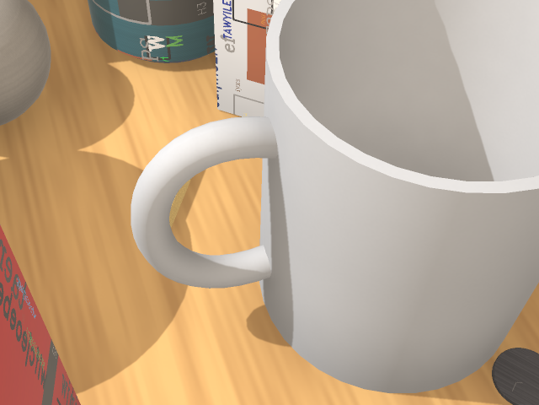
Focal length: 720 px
What depth does the camera see the spot at pixel [456, 357] at?
Answer:
About 20.1 centimetres.
In the actual world, the spot at pixel [371, 219] is how far from the spot at pixel [207, 15]?
Answer:
About 15.9 centimetres.
Given 20 centimetres, is the spot at pixel [207, 15] nearer the camera than that?
Answer:
No.
Compare the depth of the spot at pixel [366, 169] and the spot at pixel [361, 135]; which is closer to the camera?
Answer:
The spot at pixel [366, 169].
The spot at pixel [341, 167] vs the spot at pixel [522, 171], which is nearer the lens?
Answer:
The spot at pixel [341, 167].
What's the length of the vector from the spot at pixel [341, 167] to the mug at [363, 223]?
Answer:
About 1.6 centimetres.
